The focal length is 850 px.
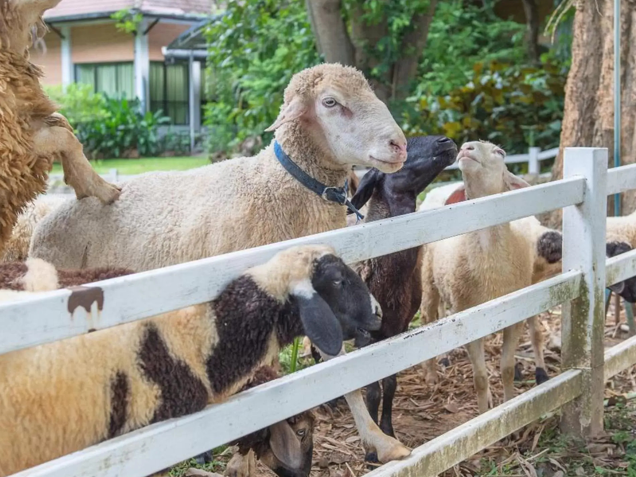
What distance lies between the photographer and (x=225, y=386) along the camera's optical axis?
2639mm

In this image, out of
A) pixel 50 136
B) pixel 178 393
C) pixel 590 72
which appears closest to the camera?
pixel 178 393

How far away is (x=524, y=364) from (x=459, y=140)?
746cm

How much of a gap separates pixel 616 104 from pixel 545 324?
196cm

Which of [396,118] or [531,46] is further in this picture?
[531,46]

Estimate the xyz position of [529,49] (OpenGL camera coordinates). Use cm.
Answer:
(410, 367, -1624)

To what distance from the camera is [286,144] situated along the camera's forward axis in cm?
402

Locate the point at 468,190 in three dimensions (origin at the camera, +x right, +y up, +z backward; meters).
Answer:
(0.86, 0.27, -4.81)

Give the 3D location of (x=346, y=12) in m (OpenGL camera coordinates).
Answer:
(0.35, 2.79, -10.34)

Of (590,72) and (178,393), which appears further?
(590,72)

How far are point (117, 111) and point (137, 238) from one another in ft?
68.5

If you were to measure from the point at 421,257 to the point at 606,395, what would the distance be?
133cm

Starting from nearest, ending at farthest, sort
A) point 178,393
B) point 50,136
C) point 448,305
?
1. point 178,393
2. point 50,136
3. point 448,305

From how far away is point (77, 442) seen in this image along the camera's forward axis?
2441 millimetres

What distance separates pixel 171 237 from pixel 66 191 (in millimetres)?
10795

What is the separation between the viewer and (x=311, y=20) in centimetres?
979

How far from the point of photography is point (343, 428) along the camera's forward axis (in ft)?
15.5

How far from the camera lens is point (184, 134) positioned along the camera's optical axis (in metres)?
26.1

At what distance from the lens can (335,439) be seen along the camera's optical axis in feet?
14.8

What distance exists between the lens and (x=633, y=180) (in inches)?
178

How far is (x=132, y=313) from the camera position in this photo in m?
2.24

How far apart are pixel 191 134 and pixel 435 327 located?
907 inches

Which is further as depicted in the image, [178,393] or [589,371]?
[589,371]
